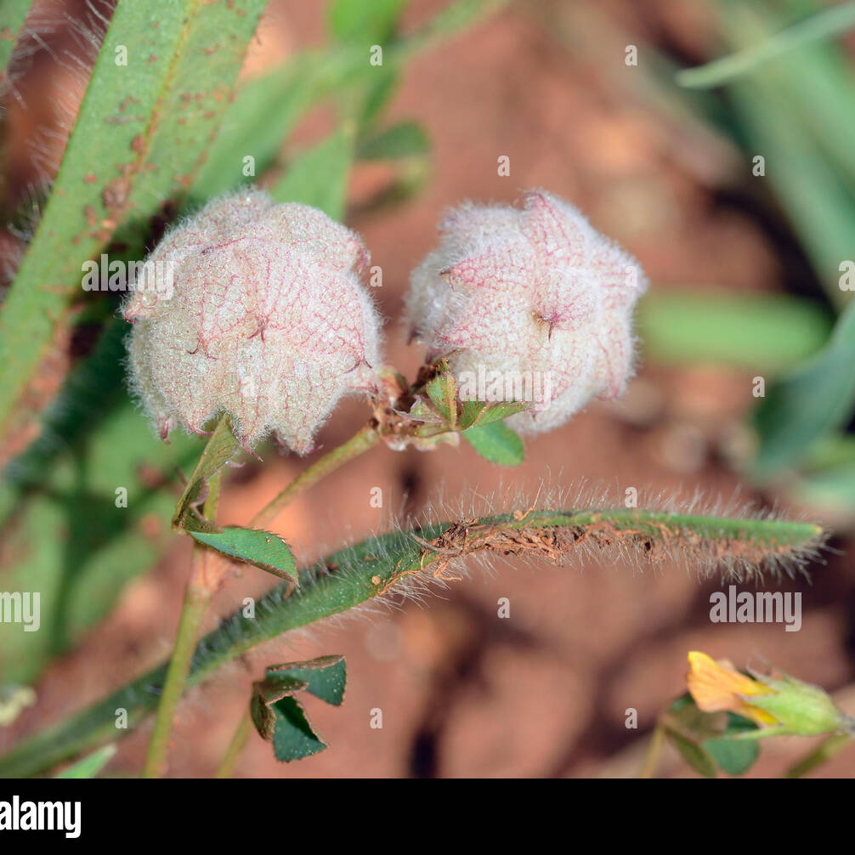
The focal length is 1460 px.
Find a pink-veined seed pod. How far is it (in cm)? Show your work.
Pixel: (253, 320)
Opposite edges: (132, 387), (368, 257)
Apparent size = √((368 - 132)² + (387 - 257)²) = 269 px
Real size ≈ 1.1 cm
Depth = focal length × real size / apparent size = 1460 × 1.1 / 269 = 6.0 cm
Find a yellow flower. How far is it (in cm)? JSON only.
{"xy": [725, 688], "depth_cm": 6.7}
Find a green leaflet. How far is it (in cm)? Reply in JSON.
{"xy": [253, 549], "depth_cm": 5.9}
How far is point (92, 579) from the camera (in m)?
0.088
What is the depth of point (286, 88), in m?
0.093
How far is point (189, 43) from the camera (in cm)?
6.9
